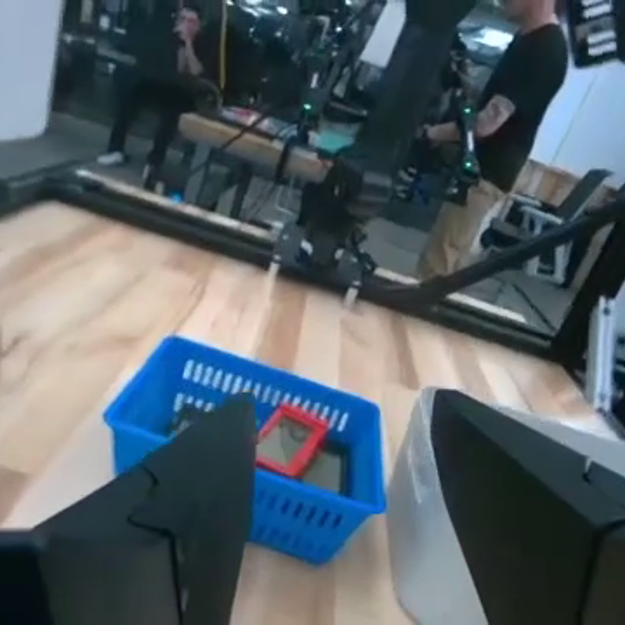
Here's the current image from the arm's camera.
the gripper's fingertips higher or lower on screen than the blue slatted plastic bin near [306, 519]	Higher
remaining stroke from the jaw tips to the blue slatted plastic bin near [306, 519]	148mm
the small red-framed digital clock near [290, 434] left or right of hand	Left
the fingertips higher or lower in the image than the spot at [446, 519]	Higher
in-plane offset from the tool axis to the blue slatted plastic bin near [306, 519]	Left by 8mm, down by 148mm
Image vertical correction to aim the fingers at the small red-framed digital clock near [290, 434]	Down
